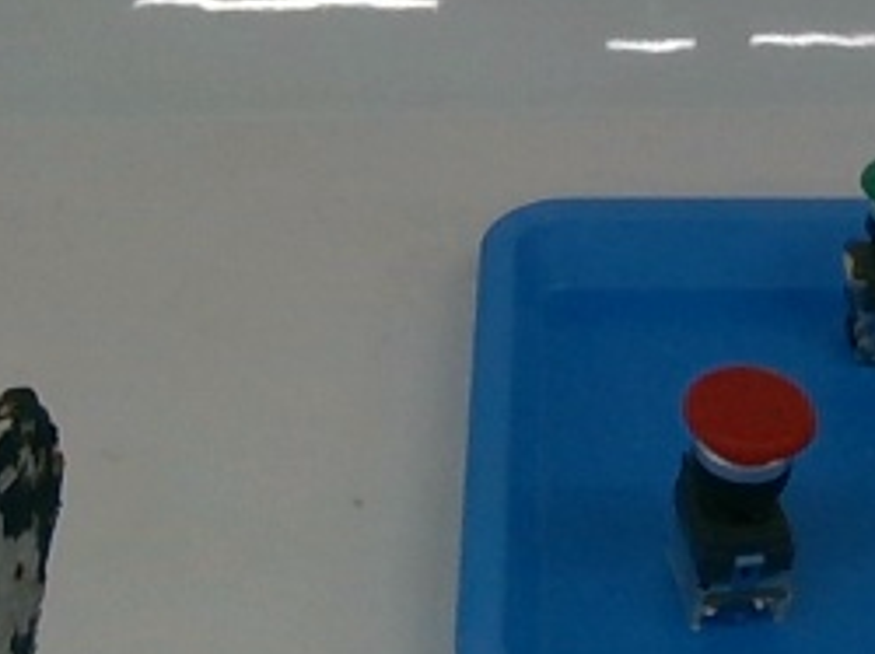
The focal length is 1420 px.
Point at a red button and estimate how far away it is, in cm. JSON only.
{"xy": [747, 414], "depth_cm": 39.7}
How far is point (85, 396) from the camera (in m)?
0.523
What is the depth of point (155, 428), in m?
0.509
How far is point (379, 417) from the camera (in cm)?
51.0
